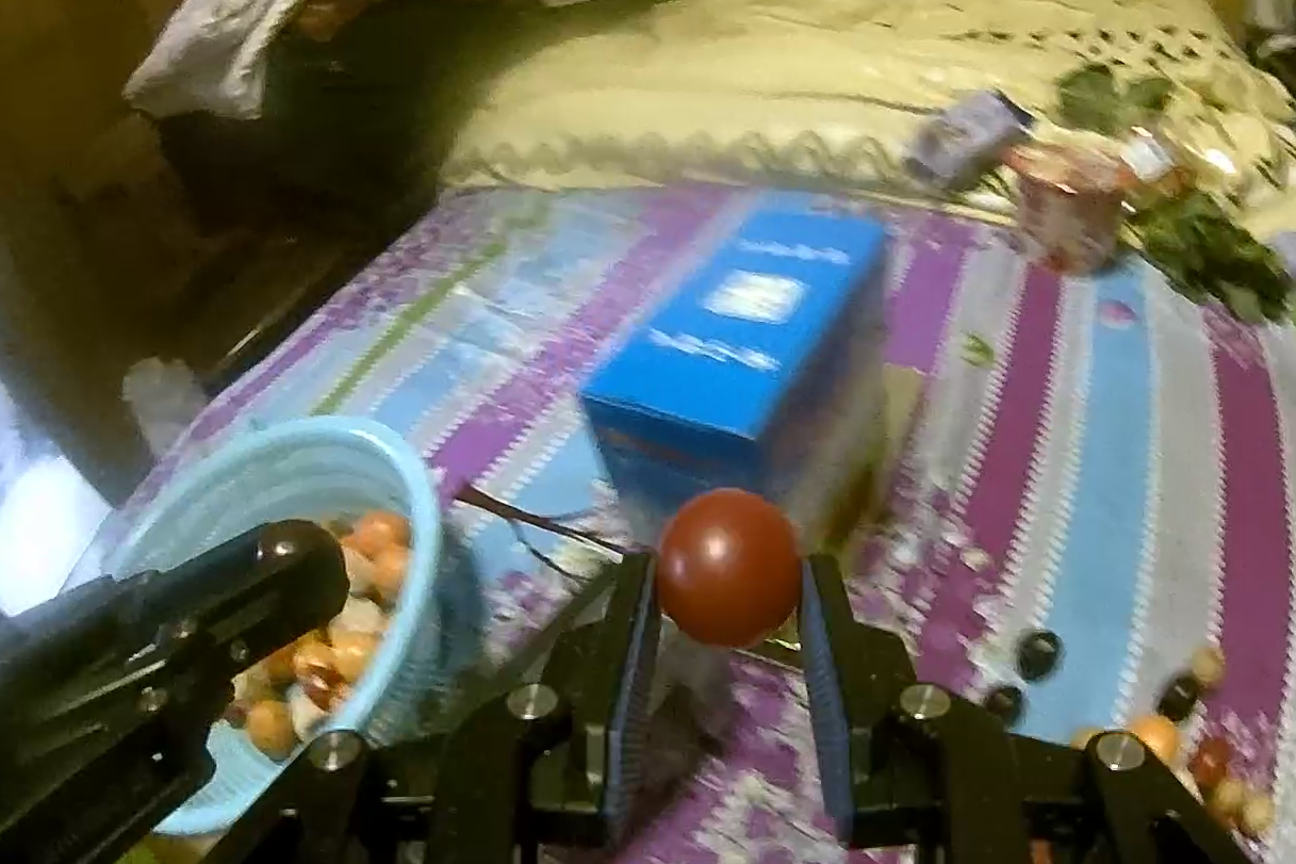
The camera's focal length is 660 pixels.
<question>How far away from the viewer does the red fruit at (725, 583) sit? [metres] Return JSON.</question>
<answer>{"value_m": 0.108}</answer>
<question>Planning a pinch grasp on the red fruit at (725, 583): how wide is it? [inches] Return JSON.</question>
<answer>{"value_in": 1.0}</answer>
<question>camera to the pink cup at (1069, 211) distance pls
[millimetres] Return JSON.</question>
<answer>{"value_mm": 528}</answer>
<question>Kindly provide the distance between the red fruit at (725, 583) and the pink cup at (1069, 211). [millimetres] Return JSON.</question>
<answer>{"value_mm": 579}</answer>
